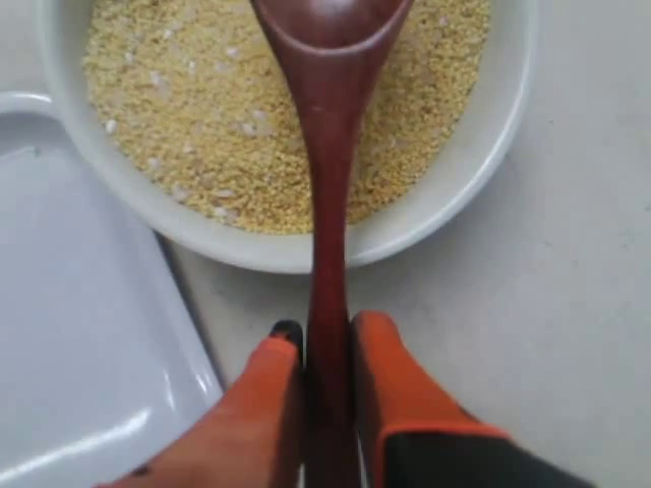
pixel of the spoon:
(328, 154)
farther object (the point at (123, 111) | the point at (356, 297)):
the point at (356, 297)
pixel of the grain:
(193, 111)
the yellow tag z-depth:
can't see any yellow tag
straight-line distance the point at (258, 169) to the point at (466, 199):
2.3 inches
